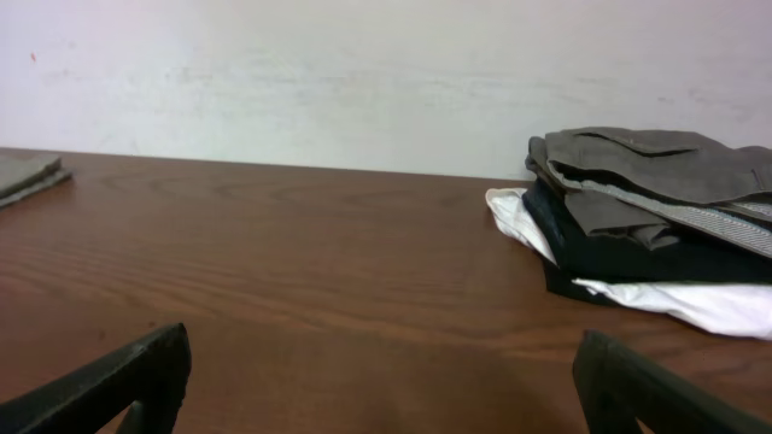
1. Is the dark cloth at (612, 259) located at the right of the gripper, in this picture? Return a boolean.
true
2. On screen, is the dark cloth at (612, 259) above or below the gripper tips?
above
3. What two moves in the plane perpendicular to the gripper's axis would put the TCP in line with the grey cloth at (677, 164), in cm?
right 28.4 centimetres, down 4.0 centimetres
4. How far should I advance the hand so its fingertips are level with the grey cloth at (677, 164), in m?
approx. 0.293 metres
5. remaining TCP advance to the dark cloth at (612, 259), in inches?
approx. 9.0 inches
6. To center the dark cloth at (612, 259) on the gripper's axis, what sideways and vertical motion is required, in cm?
right 20.2 centimetres, down 10.8 centimetres
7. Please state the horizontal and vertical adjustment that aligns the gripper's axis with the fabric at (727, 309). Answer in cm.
right 28.0 centimetres, down 12.9 centimetres
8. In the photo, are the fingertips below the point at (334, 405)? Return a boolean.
false
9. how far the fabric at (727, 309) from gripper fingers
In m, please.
approx. 0.360 metres
